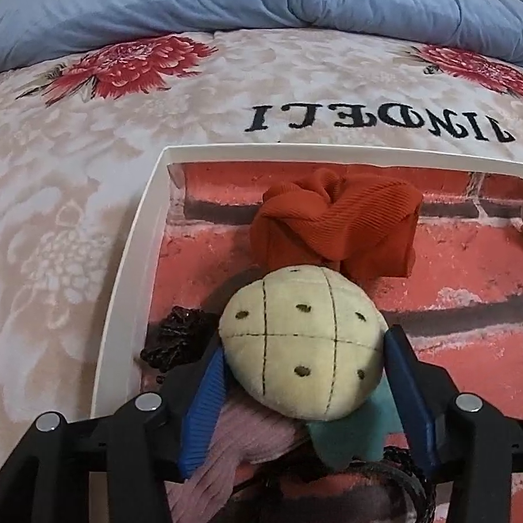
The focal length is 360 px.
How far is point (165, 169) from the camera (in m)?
0.187
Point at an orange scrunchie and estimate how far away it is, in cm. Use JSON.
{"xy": [354, 225], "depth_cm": 12.8}
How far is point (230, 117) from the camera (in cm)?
29.2
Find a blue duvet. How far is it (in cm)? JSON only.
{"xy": [80, 11], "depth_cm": 42.3}
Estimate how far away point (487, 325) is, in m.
0.163
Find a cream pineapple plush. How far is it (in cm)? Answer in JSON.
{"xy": [300, 333], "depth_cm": 10.3}
